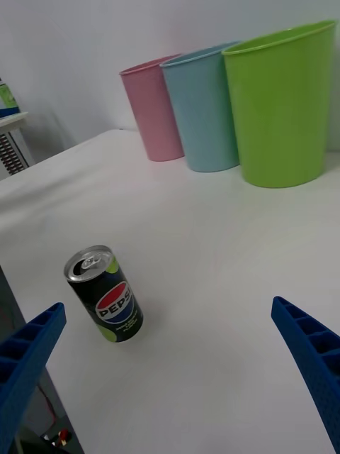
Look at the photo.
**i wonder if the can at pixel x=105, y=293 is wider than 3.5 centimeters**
yes

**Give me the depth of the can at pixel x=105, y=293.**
Close to 27.1 centimeters.

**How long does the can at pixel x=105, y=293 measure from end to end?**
It measures roughly 11.1 centimeters.

